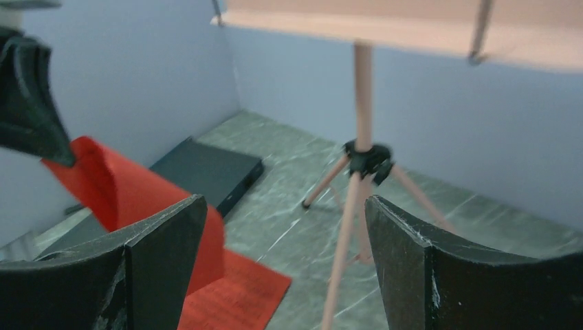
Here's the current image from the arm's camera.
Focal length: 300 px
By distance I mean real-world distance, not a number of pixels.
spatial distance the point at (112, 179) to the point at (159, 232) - 0.27m.
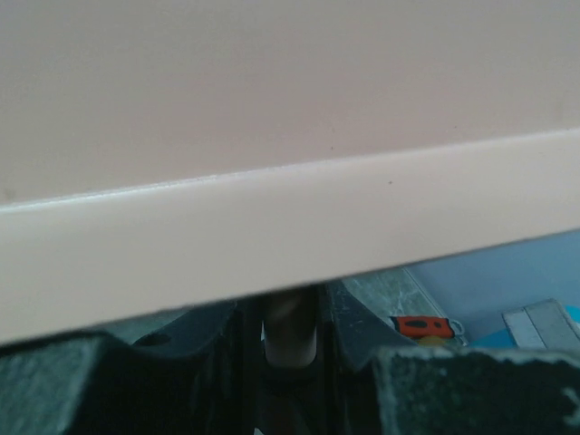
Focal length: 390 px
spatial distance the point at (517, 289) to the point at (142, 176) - 0.63m.
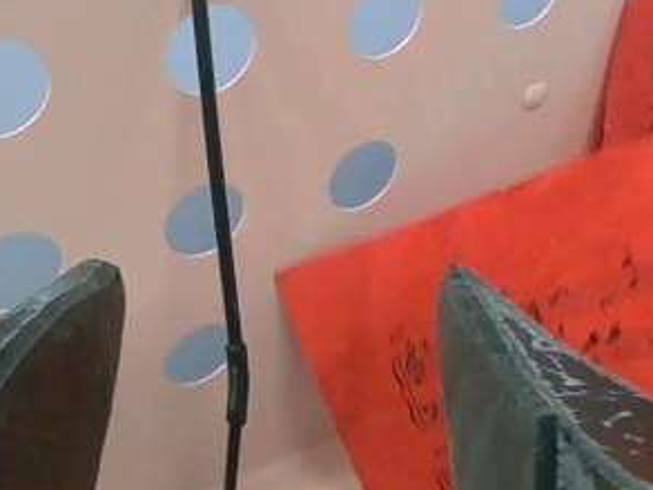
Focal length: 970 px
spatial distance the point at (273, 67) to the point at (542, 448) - 0.14m.
